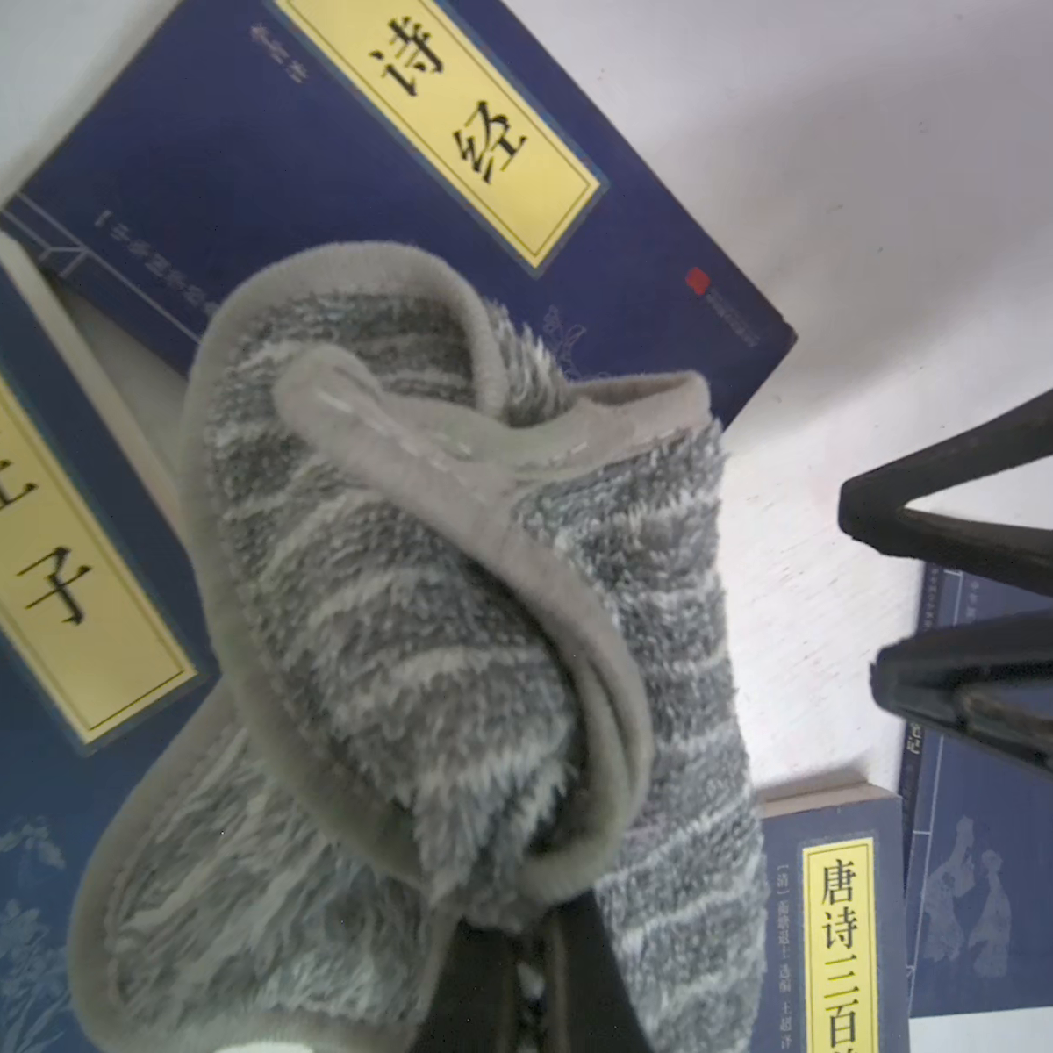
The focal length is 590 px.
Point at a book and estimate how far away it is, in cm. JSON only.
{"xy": [294, 125], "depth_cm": 15.9}
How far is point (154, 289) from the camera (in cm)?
15.2
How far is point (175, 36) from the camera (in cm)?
15.2
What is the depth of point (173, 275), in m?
0.153
